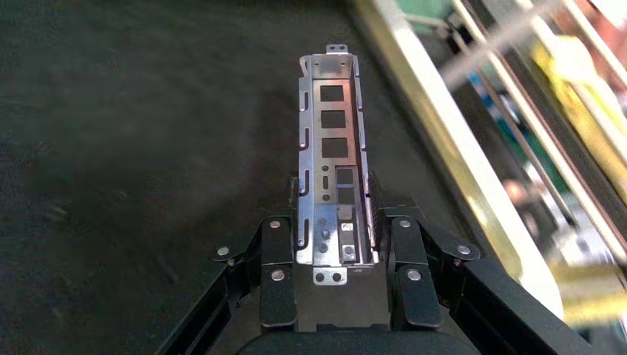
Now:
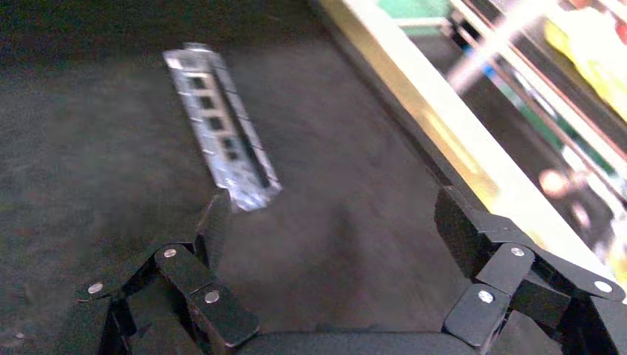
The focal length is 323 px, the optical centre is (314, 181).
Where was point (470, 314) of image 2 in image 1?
on the gripper
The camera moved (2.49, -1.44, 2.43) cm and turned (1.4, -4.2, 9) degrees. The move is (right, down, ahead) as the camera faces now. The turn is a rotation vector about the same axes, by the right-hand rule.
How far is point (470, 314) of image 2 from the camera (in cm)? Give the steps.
Same point in image 1: it moves with the camera, so can't triangulate
Depth ~ 7.8 cm
